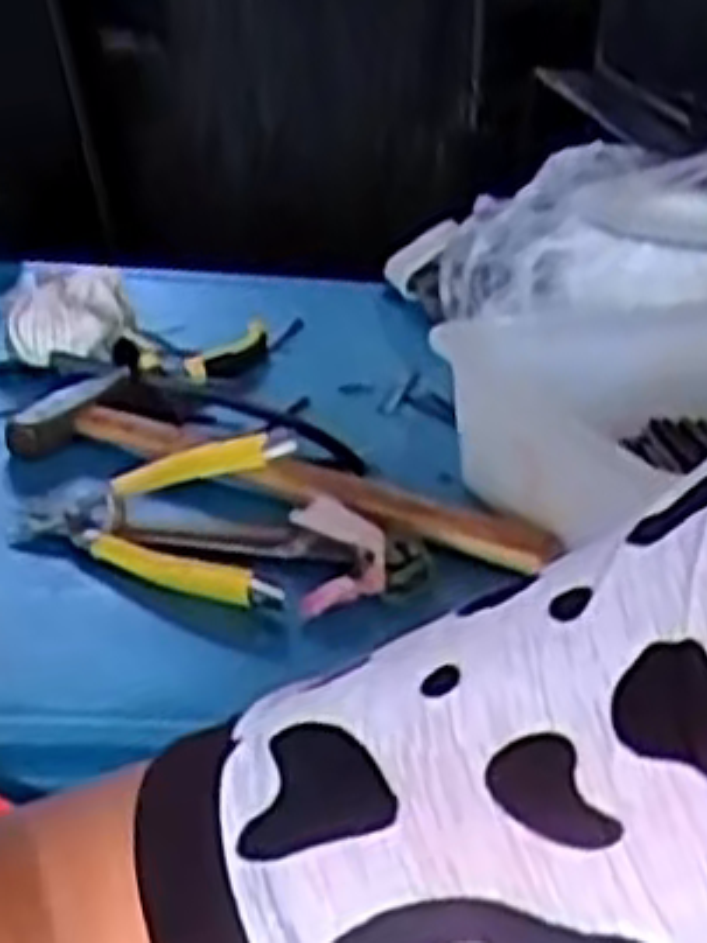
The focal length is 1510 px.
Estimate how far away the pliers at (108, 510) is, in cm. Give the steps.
Edge pixels: (22, 533), (295, 442)
Real span across the line of sight ≈ 13.0 cm
Span in the image = √((295 - 22)² + (533 - 442)²) = 288 px
Depth = focal length · real span / span in the image = 1510 · 13.0 / 288 = 68.2 cm
